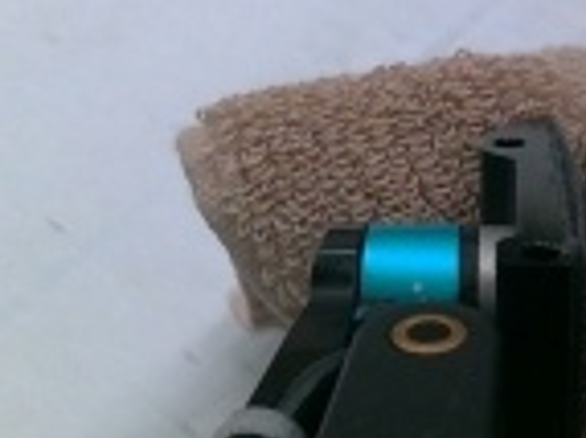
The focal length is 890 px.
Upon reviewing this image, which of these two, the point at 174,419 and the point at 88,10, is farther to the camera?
the point at 88,10

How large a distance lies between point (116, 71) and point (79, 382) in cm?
9.8

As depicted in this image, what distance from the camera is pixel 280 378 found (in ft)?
0.25

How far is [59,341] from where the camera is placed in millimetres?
241

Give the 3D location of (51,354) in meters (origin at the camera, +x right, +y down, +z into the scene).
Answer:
(-0.057, 0.033, 0.239)

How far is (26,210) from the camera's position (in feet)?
0.86

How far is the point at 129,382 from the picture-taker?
0.761 ft

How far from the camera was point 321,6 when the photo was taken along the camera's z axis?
0.946ft

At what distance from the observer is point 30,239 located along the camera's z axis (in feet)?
0.85

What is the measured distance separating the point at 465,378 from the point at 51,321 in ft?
0.63

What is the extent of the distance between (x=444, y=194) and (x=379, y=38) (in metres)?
0.16

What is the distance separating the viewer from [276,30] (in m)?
0.28

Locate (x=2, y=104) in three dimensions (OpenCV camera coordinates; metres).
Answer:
(-0.083, -0.035, 0.285)

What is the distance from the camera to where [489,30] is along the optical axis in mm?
273

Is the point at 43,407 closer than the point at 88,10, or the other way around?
the point at 43,407

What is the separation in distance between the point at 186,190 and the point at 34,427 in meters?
0.07

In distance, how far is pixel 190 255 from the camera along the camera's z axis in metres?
0.25

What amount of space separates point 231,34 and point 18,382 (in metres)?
0.12

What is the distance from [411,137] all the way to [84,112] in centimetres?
17.1

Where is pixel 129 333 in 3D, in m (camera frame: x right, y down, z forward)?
(-0.039, 0.028, 0.239)
